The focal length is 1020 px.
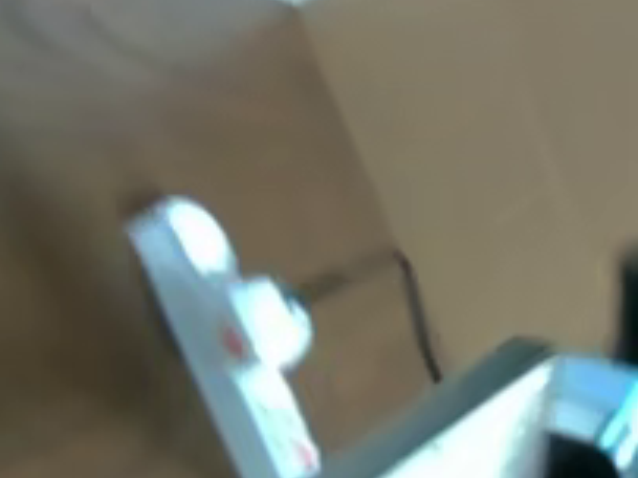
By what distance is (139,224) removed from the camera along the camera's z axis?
1.946 ft

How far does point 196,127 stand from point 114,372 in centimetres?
25.5

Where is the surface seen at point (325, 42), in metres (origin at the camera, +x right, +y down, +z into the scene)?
(0.008, -0.188, 1.017)

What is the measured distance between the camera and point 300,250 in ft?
2.596

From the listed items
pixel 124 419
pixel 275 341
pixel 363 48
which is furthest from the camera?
pixel 363 48

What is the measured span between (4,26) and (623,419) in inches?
18.44

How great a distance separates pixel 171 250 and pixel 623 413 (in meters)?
0.405

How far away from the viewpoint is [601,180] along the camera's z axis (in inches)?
36.14

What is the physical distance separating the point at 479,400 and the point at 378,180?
2.830ft

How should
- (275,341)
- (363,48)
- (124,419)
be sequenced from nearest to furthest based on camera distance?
1. (124,419)
2. (275,341)
3. (363,48)

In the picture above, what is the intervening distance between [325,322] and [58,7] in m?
0.291

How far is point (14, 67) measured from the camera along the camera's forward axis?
0.567 meters

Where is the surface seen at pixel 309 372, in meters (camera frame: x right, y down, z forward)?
(-0.006, 0.095, 0.720)

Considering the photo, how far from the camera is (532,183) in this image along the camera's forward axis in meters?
0.945

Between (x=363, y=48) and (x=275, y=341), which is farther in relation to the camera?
(x=363, y=48)

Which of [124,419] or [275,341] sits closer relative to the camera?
[124,419]

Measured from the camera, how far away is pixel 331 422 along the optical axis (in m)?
0.715

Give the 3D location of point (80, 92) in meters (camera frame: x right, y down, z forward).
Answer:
(-0.137, -0.083, 0.616)

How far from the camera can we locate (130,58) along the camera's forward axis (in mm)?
687

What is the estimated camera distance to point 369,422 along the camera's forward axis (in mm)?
771

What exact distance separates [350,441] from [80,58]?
31.6 centimetres

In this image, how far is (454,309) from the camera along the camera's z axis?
0.982 meters
